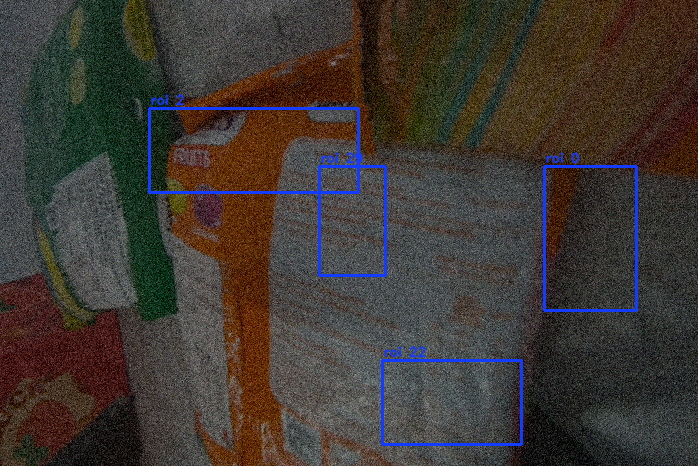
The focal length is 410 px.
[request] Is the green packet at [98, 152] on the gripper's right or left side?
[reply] left
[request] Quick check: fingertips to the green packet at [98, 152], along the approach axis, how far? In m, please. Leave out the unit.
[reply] 0.089
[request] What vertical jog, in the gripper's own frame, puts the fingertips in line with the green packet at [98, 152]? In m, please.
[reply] up by 0.027
